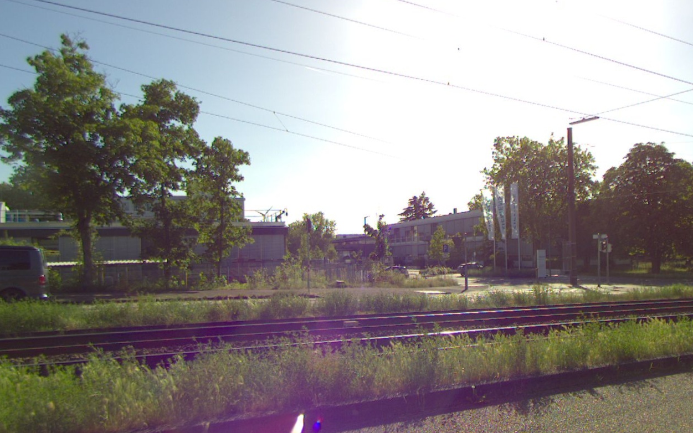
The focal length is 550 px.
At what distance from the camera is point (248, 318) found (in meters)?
12.2

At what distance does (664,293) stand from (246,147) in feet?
65.9

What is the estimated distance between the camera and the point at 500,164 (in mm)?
71703

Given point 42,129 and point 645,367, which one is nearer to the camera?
point 645,367

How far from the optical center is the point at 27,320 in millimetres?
10717

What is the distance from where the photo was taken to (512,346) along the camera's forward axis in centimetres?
622

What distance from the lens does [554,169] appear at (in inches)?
2607

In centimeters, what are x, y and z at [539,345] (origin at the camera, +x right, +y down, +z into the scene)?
(228, 147, 624)

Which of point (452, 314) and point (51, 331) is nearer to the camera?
point (51, 331)

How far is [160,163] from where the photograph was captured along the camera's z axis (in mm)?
25075

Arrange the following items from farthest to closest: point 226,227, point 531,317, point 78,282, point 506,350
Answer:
point 226,227 > point 78,282 > point 531,317 > point 506,350

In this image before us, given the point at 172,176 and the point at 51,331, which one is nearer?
the point at 51,331

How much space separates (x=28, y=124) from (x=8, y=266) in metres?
7.46

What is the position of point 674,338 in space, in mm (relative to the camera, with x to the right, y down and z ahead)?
(4792, 1708, 7632)

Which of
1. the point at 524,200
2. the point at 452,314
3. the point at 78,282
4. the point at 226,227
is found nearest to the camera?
the point at 452,314

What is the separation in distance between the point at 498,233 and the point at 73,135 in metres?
62.2

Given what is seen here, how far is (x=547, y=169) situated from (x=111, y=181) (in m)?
53.1

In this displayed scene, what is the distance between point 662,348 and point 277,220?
4422 cm

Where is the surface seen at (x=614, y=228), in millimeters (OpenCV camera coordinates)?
(26293, 1126, 52252)

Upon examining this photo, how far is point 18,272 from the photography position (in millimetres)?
16902

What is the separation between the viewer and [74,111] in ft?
79.8

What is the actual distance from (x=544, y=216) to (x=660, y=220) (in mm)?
14539

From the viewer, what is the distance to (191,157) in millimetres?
27705
